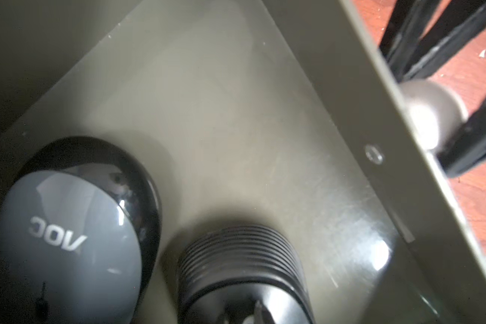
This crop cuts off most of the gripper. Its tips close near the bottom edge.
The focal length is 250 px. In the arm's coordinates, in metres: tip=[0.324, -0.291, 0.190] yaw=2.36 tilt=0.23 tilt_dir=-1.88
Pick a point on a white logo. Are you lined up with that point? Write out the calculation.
White logo: at (53, 234)
Going straight down, the gripper lands at: (246, 319)
Error right in the image ≈ -0.070 m
Error up in the image ≈ 0.031 m
Image right, in the arm's axes = (cos(yaw), sin(yaw)) = (cos(2.36), sin(2.36)) = (-0.710, 0.704)
Image up, in the arm's axes = (-sin(yaw), cos(yaw)) = (-0.704, -0.710)
Move = error right × image right + error up × image up = -0.070 × (-0.710, 0.704) + 0.031 × (-0.704, -0.710) = (0.028, -0.071) m
Target = tip + move = (0.324, -0.291) + (0.028, -0.071) = (0.352, -0.362) m
Length of the move = √(0.028² + (-0.071)²) = 0.076 m
Lined up (within 0.02 m)? 0.076 ≥ 0.02, so no
